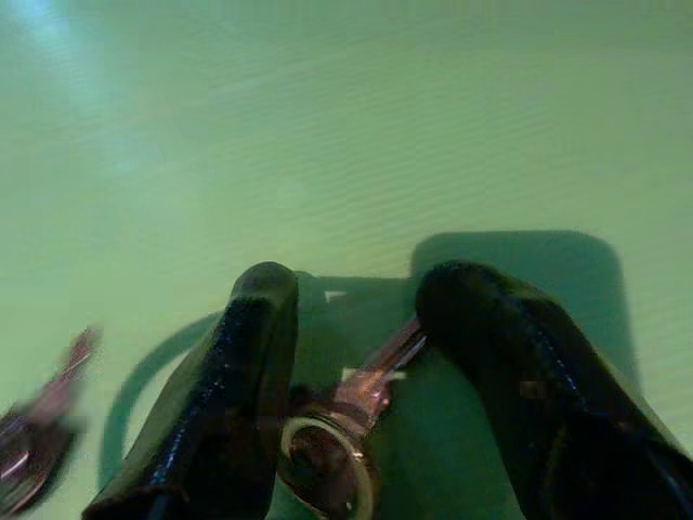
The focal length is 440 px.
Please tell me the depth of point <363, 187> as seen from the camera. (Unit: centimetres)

around 13.1 cm

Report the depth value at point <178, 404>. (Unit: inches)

around 2.4 in

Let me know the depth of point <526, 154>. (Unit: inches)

around 5.1 in

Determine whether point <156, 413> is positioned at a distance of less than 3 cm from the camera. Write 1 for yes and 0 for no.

0

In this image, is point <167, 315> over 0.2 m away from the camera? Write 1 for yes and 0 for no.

0

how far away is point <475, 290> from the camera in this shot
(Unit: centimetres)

around 8.4 cm

